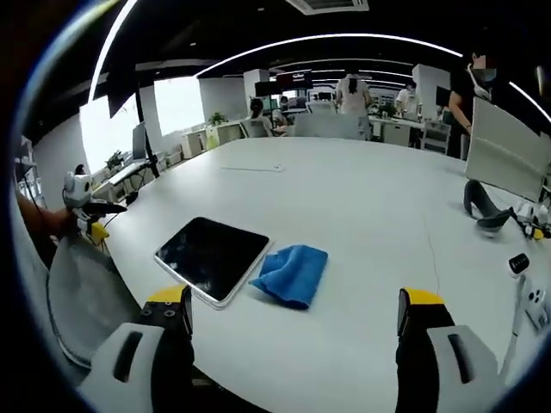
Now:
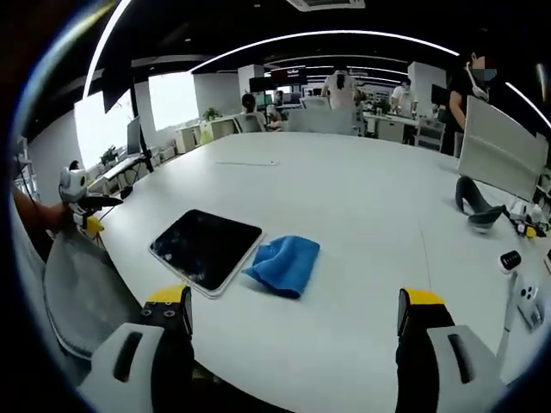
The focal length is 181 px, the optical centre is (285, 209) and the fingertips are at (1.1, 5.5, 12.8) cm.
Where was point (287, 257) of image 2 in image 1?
[295, 267]
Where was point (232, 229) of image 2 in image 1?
[239, 237]
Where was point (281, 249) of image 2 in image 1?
[289, 259]
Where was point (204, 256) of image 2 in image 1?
[210, 265]
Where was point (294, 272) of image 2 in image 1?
[301, 282]
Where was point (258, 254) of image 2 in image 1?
[265, 264]
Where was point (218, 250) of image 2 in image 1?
[224, 259]
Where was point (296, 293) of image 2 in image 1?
[304, 304]
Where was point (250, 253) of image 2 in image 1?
[257, 262]
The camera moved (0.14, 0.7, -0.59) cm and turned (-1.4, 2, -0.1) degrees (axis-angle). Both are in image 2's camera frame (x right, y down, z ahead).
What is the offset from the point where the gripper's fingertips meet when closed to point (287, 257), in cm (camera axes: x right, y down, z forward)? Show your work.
In image 1: (295, 267)
Lens distortion: small
Without the rotation = (295, 267) rotated by (1.4, -2, 0.1) degrees = (289, 262)
Shift in y = 262 - 257 = 5 px, too small to triangulate
Depth: about 25.8 cm
Right of the camera: about 0.3 cm
Down from the camera: about 7.1 cm
From the fingertips = (right, down, depth) - fingertips = (0.3, 7.1, 25.8) - (1.1, 5.5, 12.8) = (-0.8, 1.6, 13.0) cm
Would the fingertips close on that exact spot? no
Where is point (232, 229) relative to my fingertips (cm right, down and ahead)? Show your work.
In image 1: (239, 237)
Lens distortion: small
Without the rotation = (239, 237) rotated by (1.4, -2, 0.1) degrees = (232, 233)
Shift in y = 233 - 229 = 4 px, too small to triangulate
Depth: about 35.3 cm
Right of the camera: about -10.7 cm
Down from the camera: about 4.1 cm
From the fingertips = (right, down, depth) - fingertips = (-10.7, 4.1, 35.3) - (1.1, 5.5, 12.8) = (-11.8, -1.4, 22.5) cm
Would the fingertips close on that exact spot? no
